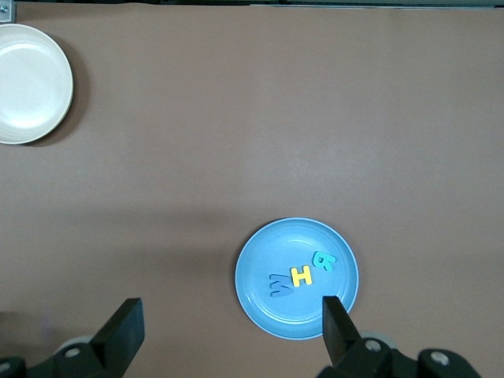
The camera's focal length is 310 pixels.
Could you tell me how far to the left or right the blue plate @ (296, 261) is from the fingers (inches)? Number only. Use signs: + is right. +3.3
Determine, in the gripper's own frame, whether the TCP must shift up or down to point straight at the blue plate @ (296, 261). down
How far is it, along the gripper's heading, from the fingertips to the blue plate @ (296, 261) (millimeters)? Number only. 333
